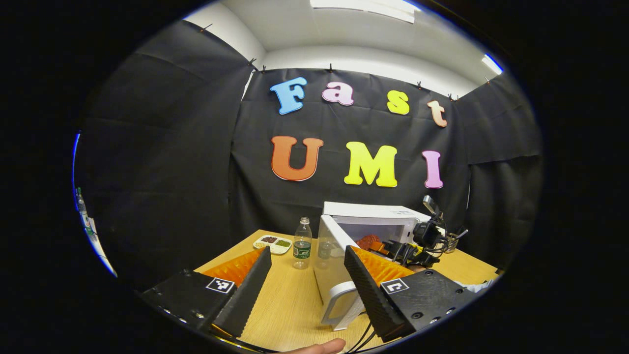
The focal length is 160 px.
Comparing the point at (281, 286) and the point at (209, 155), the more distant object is the point at (209, 155).
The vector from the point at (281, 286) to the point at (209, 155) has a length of 75.8 centimeters.
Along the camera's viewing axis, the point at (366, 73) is 92.2 centimeters out.
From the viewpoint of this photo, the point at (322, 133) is 90.9 centimeters away.
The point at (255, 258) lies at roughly 11.4 centimeters from the camera.
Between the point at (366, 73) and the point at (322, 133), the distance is 74.8 centimeters.
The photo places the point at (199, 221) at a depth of 63.4 centimeters.
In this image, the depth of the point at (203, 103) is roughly 59.1 centimeters.
